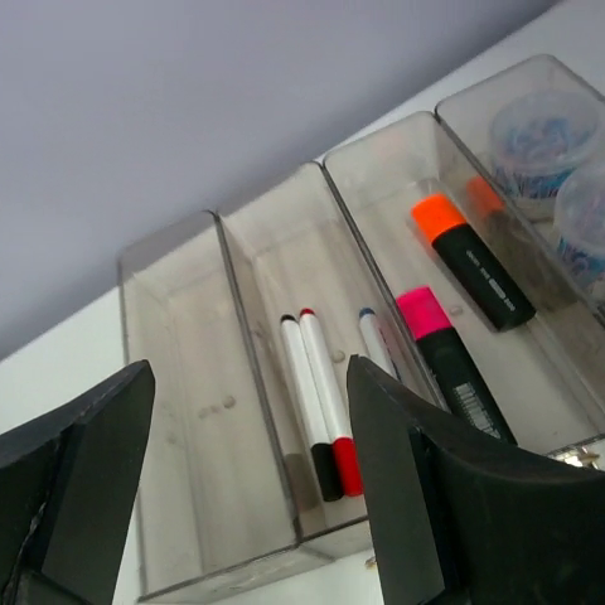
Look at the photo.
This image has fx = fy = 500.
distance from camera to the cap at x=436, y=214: 32 centimeters
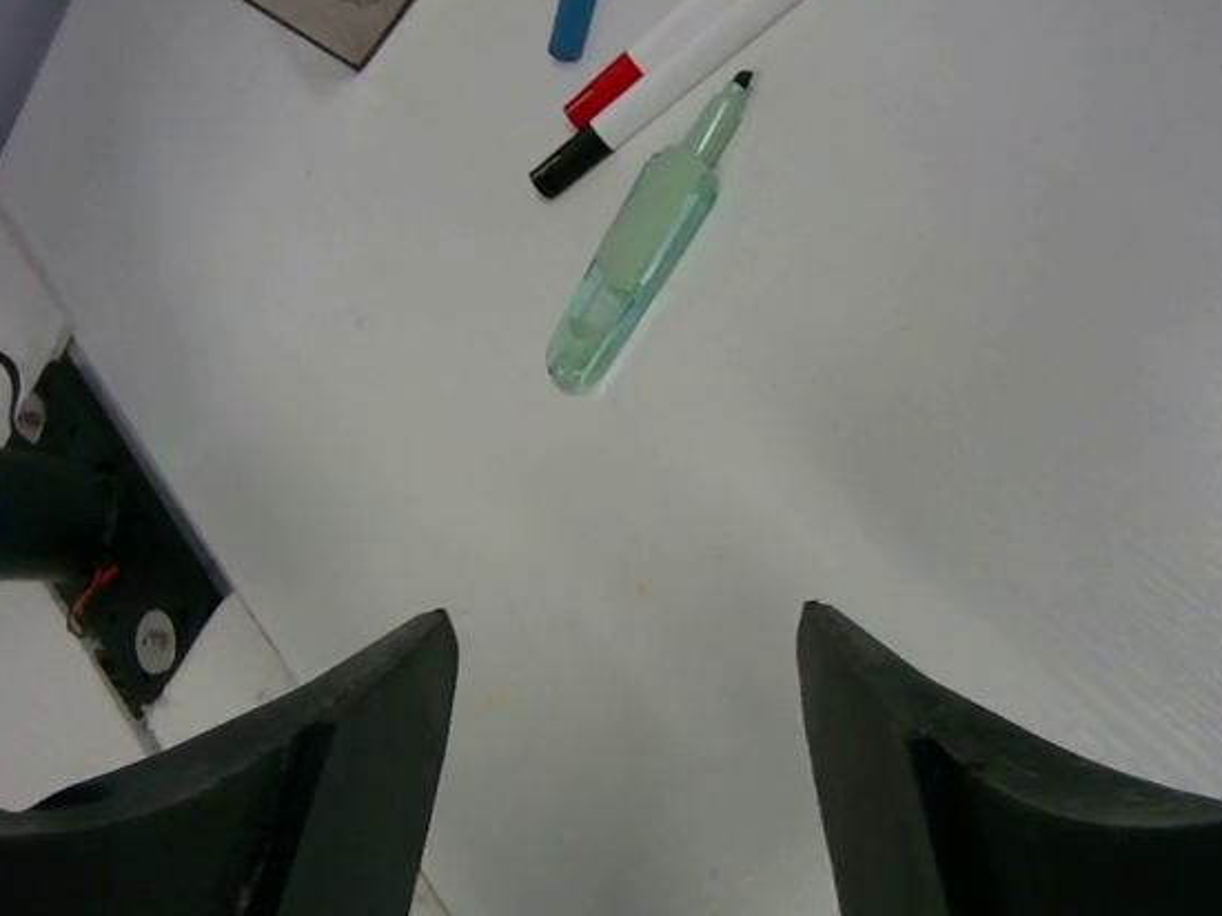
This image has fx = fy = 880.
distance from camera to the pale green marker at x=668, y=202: 28 centimeters
